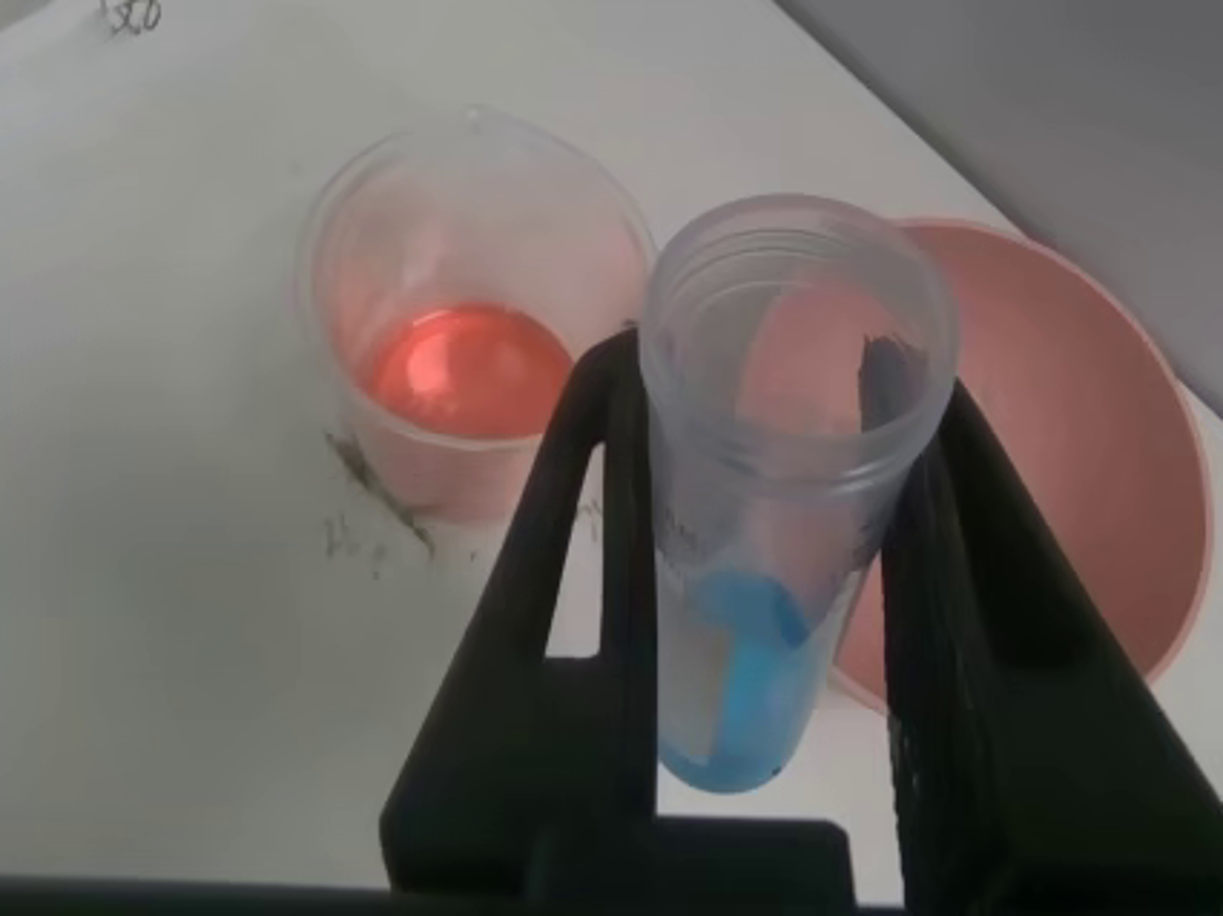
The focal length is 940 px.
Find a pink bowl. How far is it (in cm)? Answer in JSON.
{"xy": [1063, 368], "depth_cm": 30.6}
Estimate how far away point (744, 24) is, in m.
0.377
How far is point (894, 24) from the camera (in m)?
0.356
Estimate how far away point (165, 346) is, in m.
0.286
